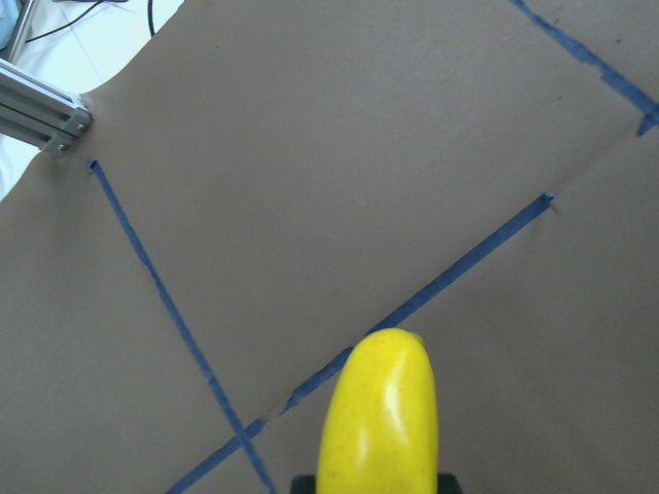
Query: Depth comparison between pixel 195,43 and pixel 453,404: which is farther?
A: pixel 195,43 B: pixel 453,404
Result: A
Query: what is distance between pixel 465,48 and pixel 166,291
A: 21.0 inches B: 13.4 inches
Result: B
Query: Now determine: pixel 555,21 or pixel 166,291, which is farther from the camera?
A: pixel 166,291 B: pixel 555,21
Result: A
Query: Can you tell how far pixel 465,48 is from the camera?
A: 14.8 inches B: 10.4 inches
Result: A
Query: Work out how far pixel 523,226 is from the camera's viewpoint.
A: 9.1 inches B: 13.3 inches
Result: B
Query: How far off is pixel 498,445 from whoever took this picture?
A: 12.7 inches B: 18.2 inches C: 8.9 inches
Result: A
